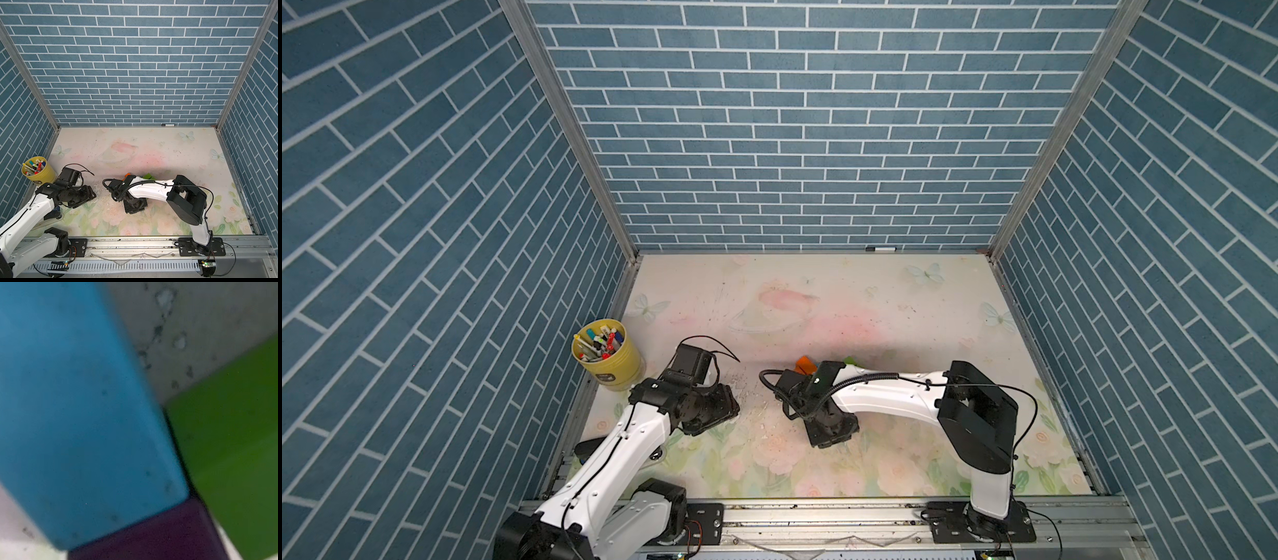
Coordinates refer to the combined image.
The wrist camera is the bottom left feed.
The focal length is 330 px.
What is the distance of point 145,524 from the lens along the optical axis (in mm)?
64

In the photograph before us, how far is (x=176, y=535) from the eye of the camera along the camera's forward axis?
6.6cm

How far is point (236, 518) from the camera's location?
0.068m

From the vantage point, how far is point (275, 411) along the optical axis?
0.063m

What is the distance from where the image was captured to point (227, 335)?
0.077m

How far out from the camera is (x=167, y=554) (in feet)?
0.224

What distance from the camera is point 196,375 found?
0.267 feet

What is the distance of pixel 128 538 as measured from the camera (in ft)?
0.215

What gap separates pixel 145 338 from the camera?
0.075 metres

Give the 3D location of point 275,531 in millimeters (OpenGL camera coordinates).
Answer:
(28, -21, -71)

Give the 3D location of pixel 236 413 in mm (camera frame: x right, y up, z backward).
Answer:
(20, 2, -68)
